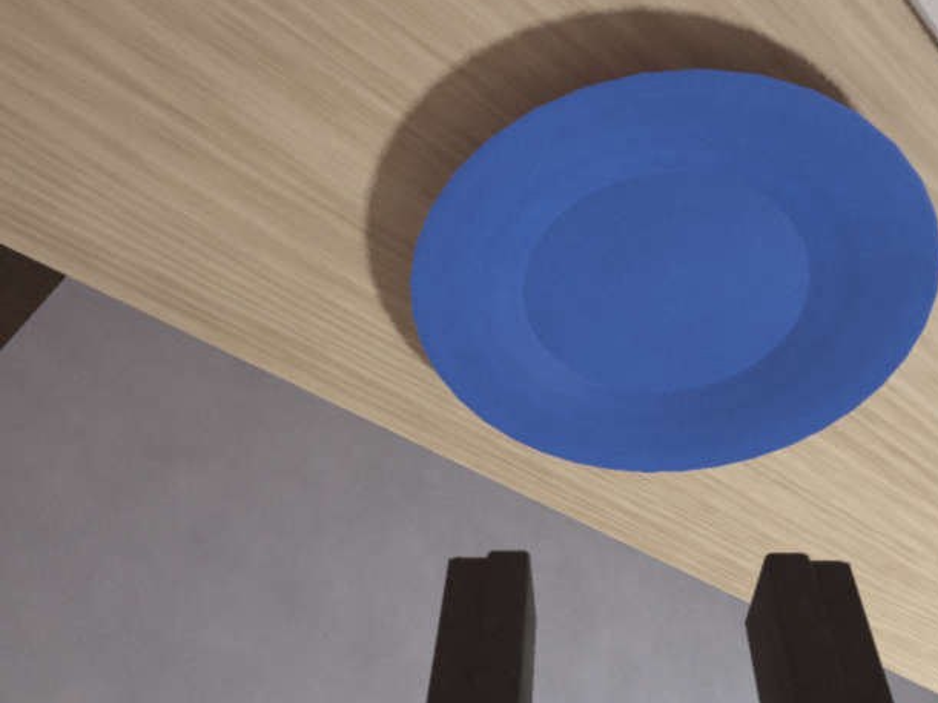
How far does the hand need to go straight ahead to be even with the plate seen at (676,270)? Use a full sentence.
The fingertips would draw even with the plate seen at (676,270) after a forward move of 194 millimetres.
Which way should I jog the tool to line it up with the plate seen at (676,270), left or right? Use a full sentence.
Measured against the claw, the plate seen at (676,270) lies right.
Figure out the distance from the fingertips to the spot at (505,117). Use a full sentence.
Measured from the fingertips, the spot at (505,117) is 201 millimetres away.
